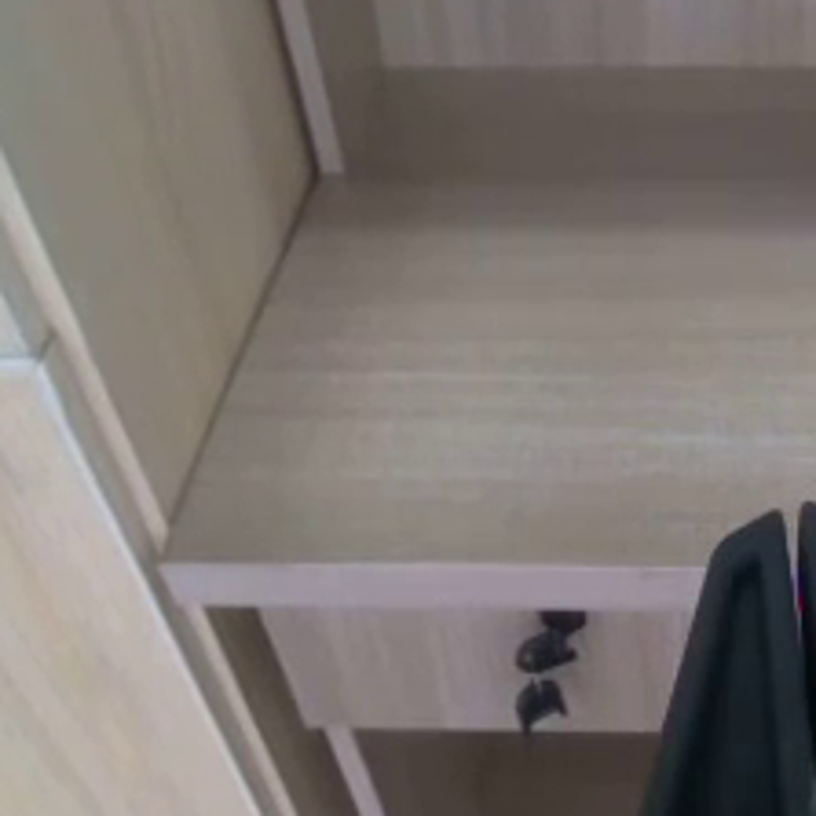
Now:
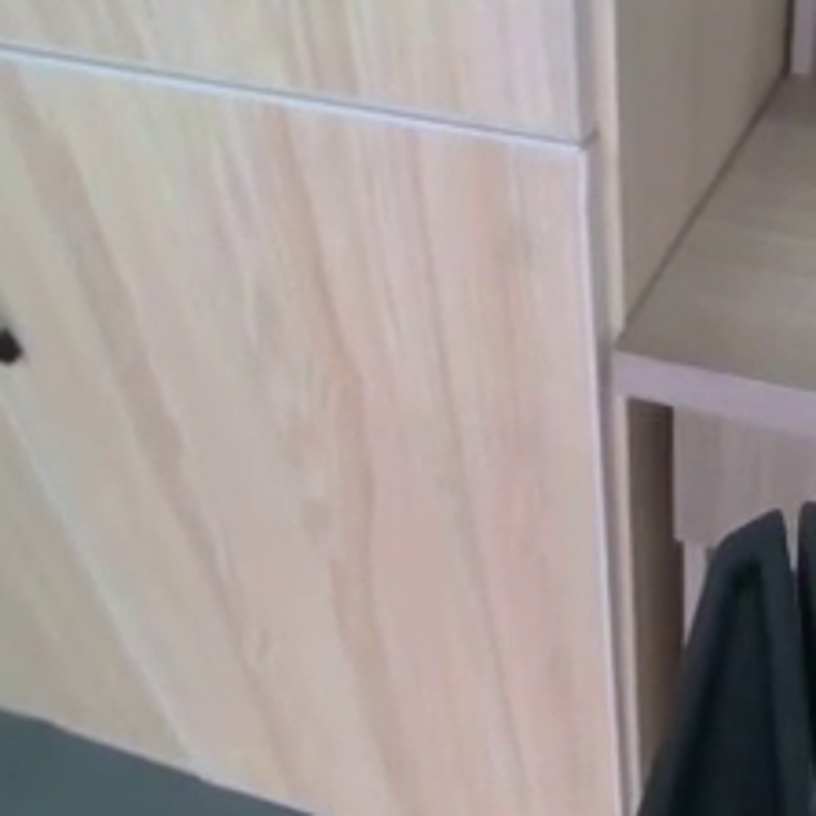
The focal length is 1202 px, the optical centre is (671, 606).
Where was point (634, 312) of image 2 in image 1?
[178, 508]
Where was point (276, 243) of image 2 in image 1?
out of view
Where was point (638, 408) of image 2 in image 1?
[218, 614]
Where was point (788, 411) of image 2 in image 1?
[379, 585]
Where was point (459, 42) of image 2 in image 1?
out of view
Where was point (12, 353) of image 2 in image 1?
out of view
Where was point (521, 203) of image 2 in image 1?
out of view
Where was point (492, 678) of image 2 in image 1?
out of view
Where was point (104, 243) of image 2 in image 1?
out of view
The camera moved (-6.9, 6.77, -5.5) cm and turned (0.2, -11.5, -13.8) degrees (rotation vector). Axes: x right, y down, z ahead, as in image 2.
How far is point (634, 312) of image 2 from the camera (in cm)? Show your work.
In image 1: (178, 508)
Lens distortion: small
With the camera's turn undone = (178, 508) rotated by (-0.2, 11.5, 13.8) degrees = (474, 437)
Disparity in x = 474 - 634 = -160 px
Pixels from centre = 474 - 671 = -197 px
Depth = (focal length × move right - pixels from centre × move ahead) / disparity = (1202 × (-6.9) - (-197) × (-5.5)) / (-160) = (-8293.8 - 1083.5) / (-160) = -9377.3 / (-160) = 58.6 cm
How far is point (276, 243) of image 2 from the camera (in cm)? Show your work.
In image 1: out of view, so can't triangulate
Depth ≈ 57.2 cm
